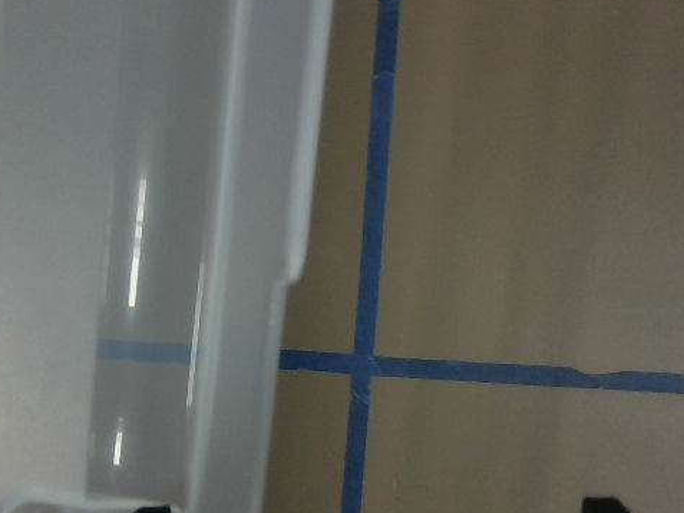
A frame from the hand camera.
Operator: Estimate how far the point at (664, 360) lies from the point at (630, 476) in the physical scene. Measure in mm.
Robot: 61 mm
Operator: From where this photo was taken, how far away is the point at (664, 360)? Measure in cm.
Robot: 32.5 cm
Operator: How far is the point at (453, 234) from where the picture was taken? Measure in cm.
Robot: 31.5 cm
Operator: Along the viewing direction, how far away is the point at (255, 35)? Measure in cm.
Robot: 30.1 cm
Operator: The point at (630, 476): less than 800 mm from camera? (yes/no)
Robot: yes
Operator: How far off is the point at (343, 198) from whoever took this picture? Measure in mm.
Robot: 311 mm
